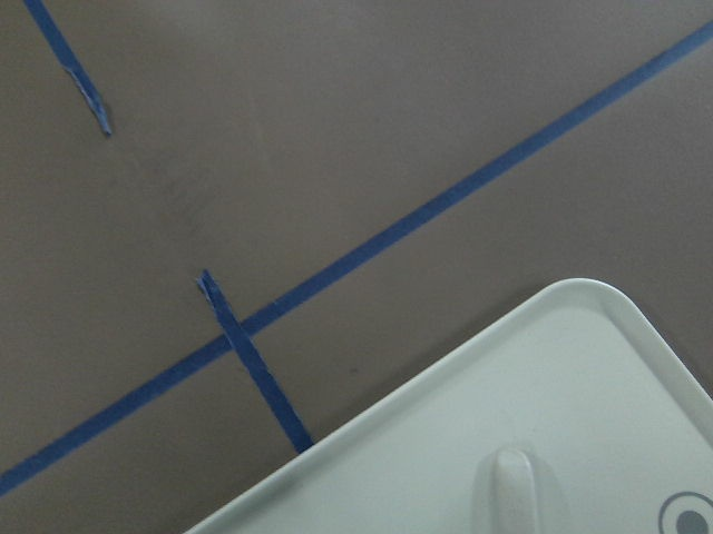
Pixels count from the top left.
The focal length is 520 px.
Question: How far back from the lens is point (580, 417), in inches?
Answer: 10.5 in

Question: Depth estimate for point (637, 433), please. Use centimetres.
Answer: 26.4 cm

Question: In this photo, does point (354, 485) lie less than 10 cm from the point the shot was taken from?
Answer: No

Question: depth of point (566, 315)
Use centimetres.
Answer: 27.8 cm

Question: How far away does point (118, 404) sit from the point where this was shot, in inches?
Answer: 10.6 in

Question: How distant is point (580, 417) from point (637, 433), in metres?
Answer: 0.029 m

